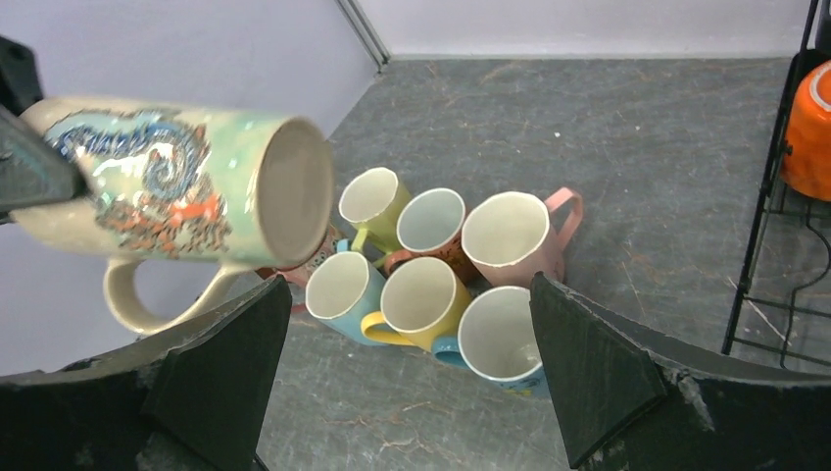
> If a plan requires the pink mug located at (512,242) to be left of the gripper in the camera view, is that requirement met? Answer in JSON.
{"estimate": "no"}
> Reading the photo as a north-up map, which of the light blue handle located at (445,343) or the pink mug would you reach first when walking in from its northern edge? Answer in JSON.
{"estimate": "the pink mug"}
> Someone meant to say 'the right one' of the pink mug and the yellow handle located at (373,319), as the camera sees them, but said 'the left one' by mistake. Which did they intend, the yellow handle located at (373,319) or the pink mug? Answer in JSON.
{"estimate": "the pink mug"}
